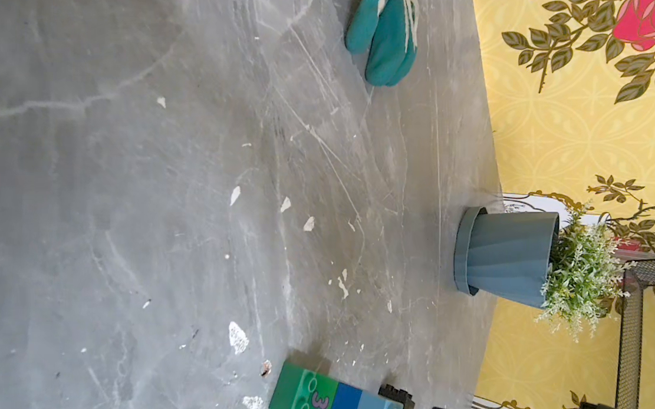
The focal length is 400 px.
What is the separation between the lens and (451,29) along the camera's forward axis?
489 mm

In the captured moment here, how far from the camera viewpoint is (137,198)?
0.611 ft

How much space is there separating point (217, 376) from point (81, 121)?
5.61 inches

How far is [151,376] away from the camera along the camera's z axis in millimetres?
196

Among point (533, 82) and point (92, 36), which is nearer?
point (92, 36)

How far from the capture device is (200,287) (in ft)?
0.71

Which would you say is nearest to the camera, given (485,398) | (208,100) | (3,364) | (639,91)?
(3,364)

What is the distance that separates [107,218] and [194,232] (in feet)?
0.14

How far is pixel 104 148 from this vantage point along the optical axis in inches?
6.88

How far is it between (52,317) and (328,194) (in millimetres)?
188

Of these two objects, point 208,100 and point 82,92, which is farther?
point 208,100

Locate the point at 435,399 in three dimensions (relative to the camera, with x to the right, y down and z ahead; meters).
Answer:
(0.163, 0.274, 0.560)

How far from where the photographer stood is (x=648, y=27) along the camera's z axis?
50.8 centimetres

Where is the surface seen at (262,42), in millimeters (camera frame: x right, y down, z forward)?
(-36, -88, 242)

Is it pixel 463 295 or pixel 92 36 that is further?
pixel 463 295

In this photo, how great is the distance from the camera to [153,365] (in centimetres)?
19.6

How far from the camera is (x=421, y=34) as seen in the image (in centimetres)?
41.6

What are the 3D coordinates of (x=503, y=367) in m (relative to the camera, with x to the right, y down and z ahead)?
(0.393, 0.339, 0.825)

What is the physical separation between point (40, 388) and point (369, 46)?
0.983 feet

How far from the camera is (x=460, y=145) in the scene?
55.5cm

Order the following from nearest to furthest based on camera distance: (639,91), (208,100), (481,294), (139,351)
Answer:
(139,351) < (208,100) < (639,91) < (481,294)

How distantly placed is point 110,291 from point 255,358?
0.11m

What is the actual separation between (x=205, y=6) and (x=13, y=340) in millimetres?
161
